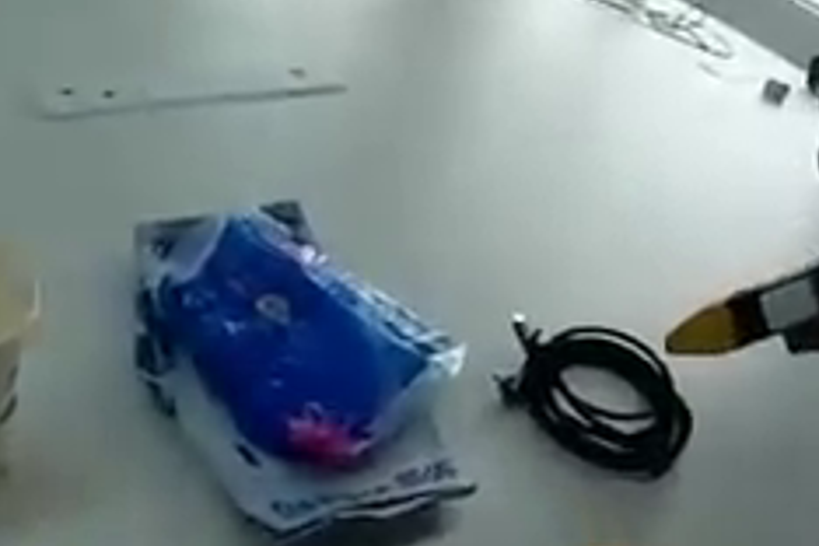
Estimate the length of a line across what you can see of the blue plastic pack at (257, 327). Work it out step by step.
Real size: about 14.4 cm
Edge pixels: (163, 263), (401, 425)
Size in pixels = sqrt((401 - 163)^2 + (425 - 263)^2) = 288 px
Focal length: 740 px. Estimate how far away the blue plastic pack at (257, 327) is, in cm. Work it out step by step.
Depth = focal length * real size / size in pixels = 740 * 14.4 / 288 = 37.0 cm
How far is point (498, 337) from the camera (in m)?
0.442
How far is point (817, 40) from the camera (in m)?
2.090
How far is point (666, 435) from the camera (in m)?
0.392
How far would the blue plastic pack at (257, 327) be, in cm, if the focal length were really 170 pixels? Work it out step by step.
Depth = focal length * real size / size in pixels = 170 * 14.4 / 288 = 8.5 cm
